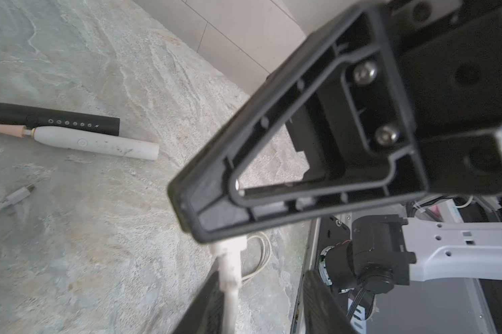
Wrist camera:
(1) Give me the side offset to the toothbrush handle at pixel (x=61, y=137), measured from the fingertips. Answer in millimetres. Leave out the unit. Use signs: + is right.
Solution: -243
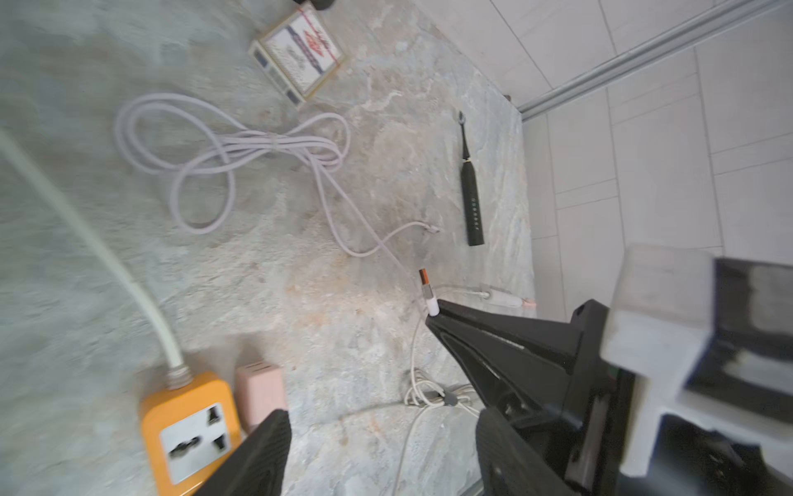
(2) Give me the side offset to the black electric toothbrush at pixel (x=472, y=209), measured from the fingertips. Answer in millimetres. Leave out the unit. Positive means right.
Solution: +146
